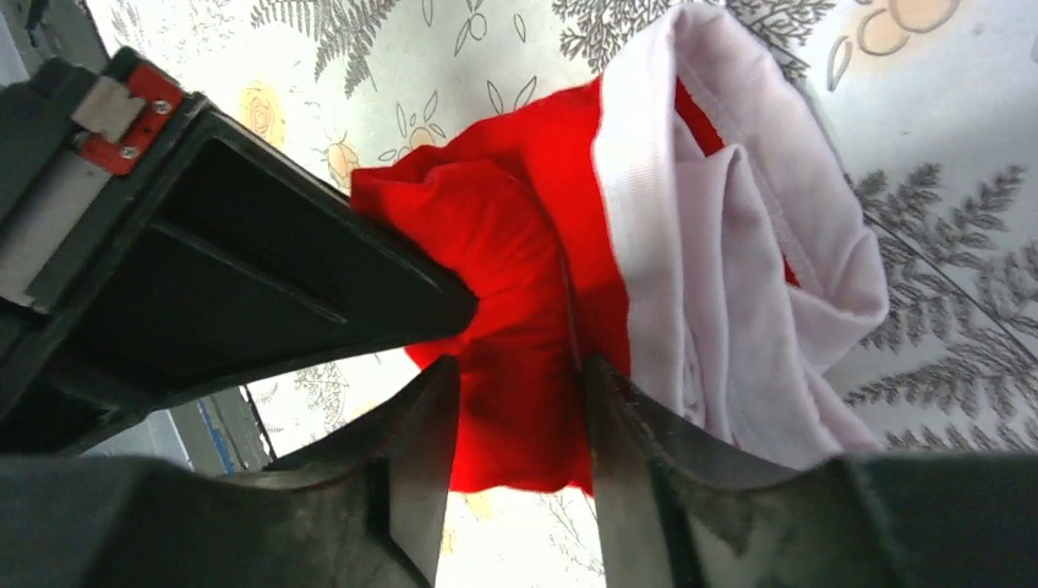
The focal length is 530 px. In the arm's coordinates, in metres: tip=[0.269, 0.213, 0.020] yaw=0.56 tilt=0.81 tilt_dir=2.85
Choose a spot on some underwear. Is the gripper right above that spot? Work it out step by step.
Underwear: at (513, 263)
Going straight down, the gripper lands at: (521, 365)
Gap right in the picture ≈ 0.002 m
Gap up in the picture ≈ 0.031 m
Picture right, in the arm's axes = (cos(yaw), sin(yaw)) = (cos(0.56), sin(0.56)) = (0.847, 0.531)
Picture up, in the arm's axes = (-sin(yaw), cos(yaw)) = (-0.531, 0.847)
Move = gap right · picture right + gap up · picture up = 0.002 · (0.847, 0.531) + 0.031 · (-0.531, 0.847) = (-0.015, 0.027) m
Goal = tip + move = (0.269, 0.213) + (-0.015, 0.027) = (0.254, 0.240) m
Distance to move = √((-0.015)² + 0.027²) = 0.031 m
Lined up (within 0.02 m)? 0.031 ≥ 0.02, so no
